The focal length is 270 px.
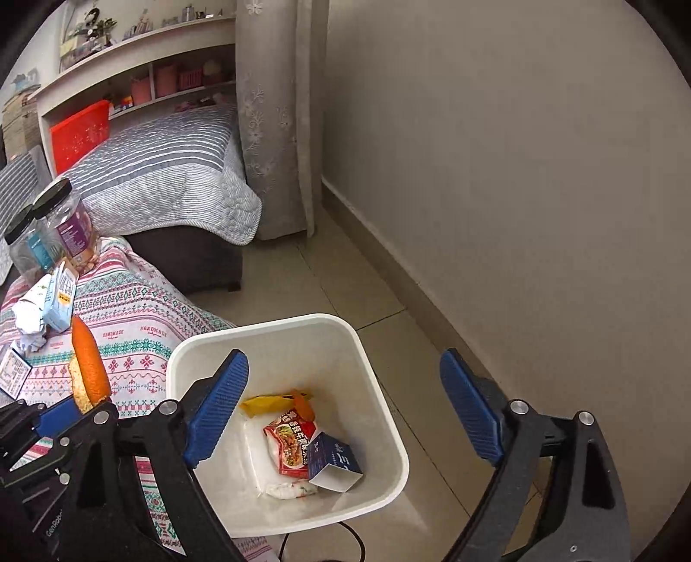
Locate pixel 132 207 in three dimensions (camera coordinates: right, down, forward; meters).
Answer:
(-0.393, -0.138, 0.360)

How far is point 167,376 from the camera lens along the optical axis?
0.230 m

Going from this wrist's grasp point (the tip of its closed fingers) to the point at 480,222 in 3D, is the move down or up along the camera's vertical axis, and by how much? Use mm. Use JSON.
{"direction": "up", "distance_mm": 140}

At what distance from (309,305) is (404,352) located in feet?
0.824

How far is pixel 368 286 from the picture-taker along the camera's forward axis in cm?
70.8

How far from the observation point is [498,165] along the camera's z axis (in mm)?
338

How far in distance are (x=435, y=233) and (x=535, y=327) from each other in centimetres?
27.1

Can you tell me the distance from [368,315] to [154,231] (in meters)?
0.517

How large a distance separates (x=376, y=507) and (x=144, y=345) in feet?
1.005

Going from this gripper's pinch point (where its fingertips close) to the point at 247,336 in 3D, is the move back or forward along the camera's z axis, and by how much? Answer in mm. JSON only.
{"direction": "forward", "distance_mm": 159}

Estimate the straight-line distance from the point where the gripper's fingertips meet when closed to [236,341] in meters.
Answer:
0.206

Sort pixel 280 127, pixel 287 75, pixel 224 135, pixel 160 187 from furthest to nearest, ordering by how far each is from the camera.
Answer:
pixel 280 127 > pixel 224 135 > pixel 287 75 > pixel 160 187

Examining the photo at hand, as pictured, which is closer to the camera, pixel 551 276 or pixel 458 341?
pixel 551 276

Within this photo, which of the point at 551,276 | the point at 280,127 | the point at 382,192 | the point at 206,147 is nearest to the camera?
the point at 551,276

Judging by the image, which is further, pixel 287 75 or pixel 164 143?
pixel 287 75

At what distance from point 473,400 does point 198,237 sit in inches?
21.51

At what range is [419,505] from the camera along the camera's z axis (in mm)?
360

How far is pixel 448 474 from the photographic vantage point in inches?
15.79

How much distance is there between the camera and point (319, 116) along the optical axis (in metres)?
0.555

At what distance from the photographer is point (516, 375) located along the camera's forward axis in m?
0.403

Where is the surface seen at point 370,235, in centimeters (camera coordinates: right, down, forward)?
(6.9, -12.9, 72.7)

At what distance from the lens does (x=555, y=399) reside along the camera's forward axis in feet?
1.058

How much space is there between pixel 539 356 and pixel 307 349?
0.380m

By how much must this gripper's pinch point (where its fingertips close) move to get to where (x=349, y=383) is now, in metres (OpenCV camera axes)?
(0.004, 0.089, 0.187)

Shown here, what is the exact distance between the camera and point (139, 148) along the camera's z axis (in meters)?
0.378

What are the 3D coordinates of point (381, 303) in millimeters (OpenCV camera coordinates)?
(91, 54, 674)
